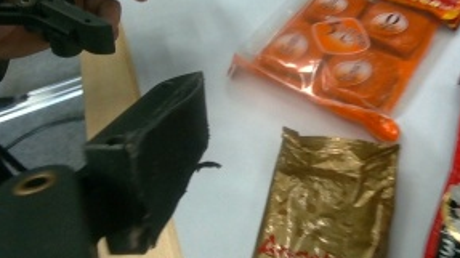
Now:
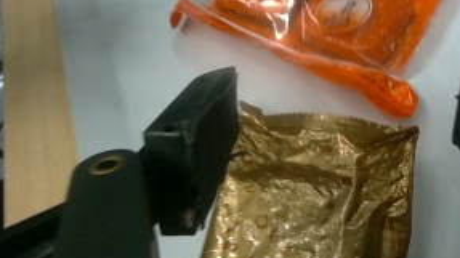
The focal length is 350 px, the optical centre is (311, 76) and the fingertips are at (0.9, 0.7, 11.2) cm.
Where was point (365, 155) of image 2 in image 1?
[366, 164]
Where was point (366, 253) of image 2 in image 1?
[367, 219]
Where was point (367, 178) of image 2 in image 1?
[367, 177]
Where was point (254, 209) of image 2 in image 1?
[296, 192]
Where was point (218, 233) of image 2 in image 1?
[273, 205]
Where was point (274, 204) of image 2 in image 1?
[309, 190]
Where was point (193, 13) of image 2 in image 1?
[242, 67]
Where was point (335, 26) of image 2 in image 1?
[345, 81]
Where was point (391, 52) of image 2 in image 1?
[383, 100]
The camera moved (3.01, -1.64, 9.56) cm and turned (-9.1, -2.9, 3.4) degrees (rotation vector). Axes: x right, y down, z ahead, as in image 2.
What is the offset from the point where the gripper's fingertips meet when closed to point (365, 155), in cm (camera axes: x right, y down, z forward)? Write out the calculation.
Same point in image 1: (366, 164)
Lens distortion: small
With the camera's turn undone = (366, 164) rotated by (9.1, 2.9, -3.4) degrees = (386, 103)
Disparity in y = 103 - 155 = -52 px
Pixels from centre = 103 - 76 = 27 px
Depth = (focal length * move down - pixels from centre * move ahead) / disparity = (350 * (-1.64) - 27 * 9.56) / (-52) = (-574 - 258.12) / (-52) = -832.12 / (-52) = 16.0 cm
Right of the camera = (x - centre x) * depth / focal length = (365 - 311) * 16.0 / 350 = 2.5 cm
Down from the camera = (y - centre y) * depth / focal length = (155 - 76) * 16.0 / 350 = 3.6 cm
Offset = (right, down, depth) - fingertips = (2.5, 3.6, 16.0) - (0.9, 0.7, 11.2) = (1.6, 2.9, 4.8) cm
Is that point where the fingertips would close? no
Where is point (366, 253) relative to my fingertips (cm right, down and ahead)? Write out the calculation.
Same point in image 1: (367, 219)
Lens distortion: small
With the camera's turn undone = (367, 219) rotated by (9.1, 2.9, -3.4) degrees = (389, 155)
Disparity in y = 155 - 253 = -98 px
Pixels from centre = 155 - 76 = 79 px
Depth = (focal length * move down - pixels from centre * move ahead) / disparity = (350 * (-1.64) - 79 * 9.56) / (-98) = (-574 - 755.24) / (-98) = -1329.24 / (-98) = 13.6 cm
Right of the camera = (x - centre x) * depth / focal length = (366 - 311) * 13.6 / 350 = 2.1 cm
Down from the camera = (y - centre y) * depth / focal length = (253 - 76) * 13.6 / 350 = 6.9 cm
Offset = (right, down, depth) - fingertips = (2.1, 6.9, 13.6) - (0.9, 0.7, 11.2) = (1.2, 6.2, 2.4) cm
Is that point where the fingertips would close? no
